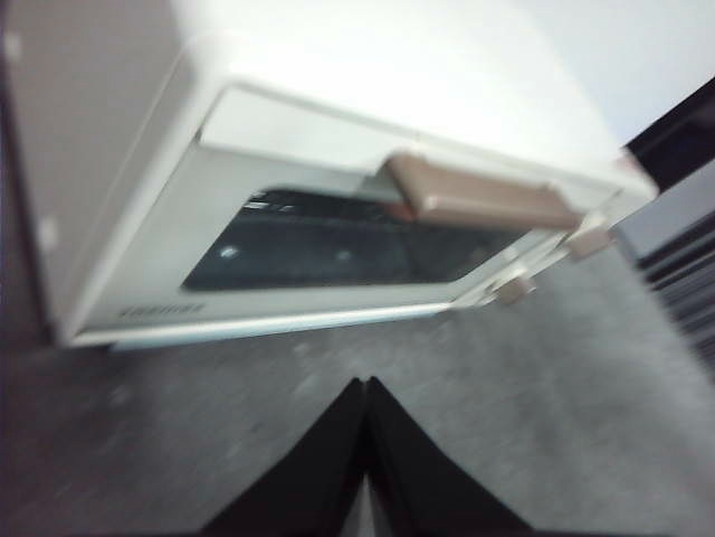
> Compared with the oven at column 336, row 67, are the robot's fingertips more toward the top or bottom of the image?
bottom
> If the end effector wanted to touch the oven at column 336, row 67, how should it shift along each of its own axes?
1 cm left, then 7 cm up, then 7 cm forward
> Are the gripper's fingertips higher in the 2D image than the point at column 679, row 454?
yes
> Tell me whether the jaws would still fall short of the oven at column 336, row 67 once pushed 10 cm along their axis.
no
